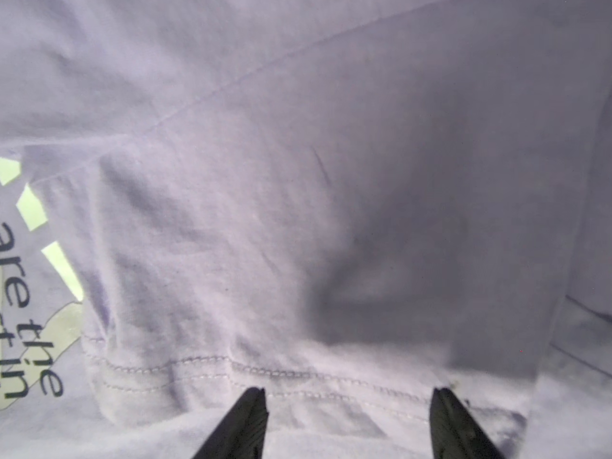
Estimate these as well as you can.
Q: Range to the point at (6,101) in inches?
A: 5 inches.
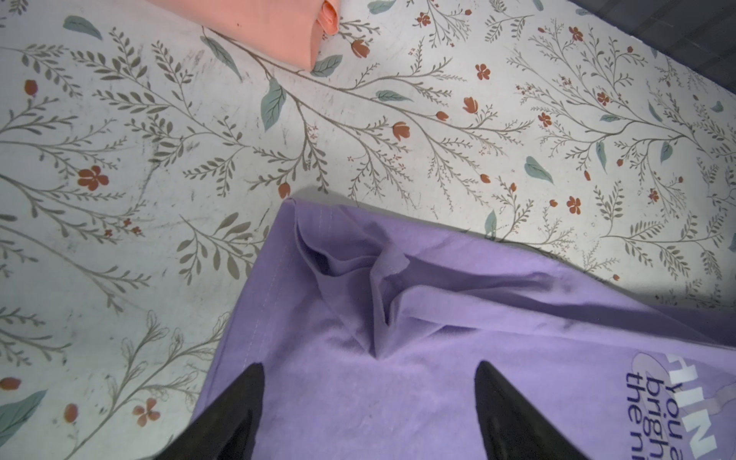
Q: Range to the point at (470,281) in inches?
A: 7 inches.
